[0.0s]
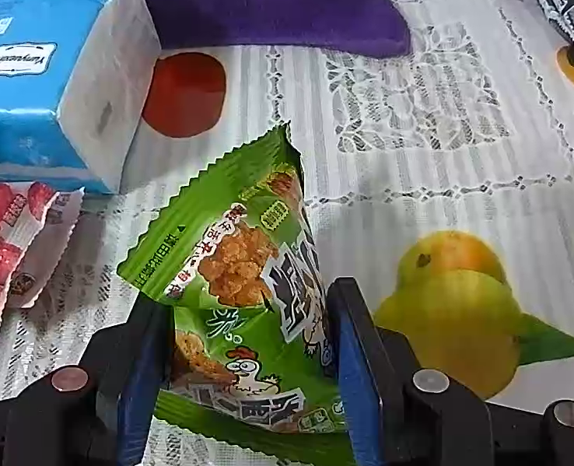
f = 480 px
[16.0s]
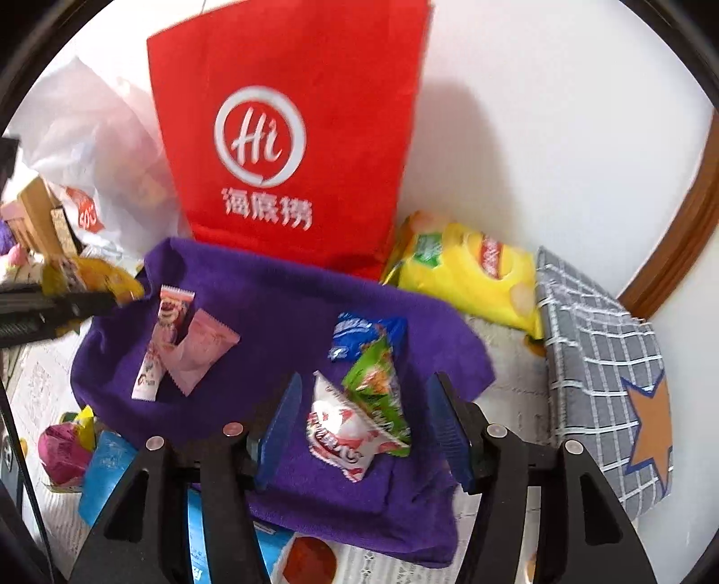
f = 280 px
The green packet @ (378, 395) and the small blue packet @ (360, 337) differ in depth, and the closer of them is the green packet.
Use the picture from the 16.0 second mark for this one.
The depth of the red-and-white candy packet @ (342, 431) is 154 mm.
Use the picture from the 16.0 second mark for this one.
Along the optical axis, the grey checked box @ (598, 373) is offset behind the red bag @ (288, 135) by 64 mm.
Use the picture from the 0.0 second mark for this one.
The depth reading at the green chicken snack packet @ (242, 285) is 90 mm.
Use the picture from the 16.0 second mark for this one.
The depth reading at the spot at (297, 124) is 153 mm.
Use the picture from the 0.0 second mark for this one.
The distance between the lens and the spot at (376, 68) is 204 mm.
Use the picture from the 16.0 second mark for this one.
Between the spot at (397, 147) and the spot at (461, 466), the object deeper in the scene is the spot at (397, 147).
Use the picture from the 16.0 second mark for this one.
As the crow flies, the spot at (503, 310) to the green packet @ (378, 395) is 171 mm.
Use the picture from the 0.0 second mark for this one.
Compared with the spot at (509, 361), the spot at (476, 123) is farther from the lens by 45 mm.
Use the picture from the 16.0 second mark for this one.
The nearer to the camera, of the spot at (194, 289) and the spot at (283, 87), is the spot at (283, 87).
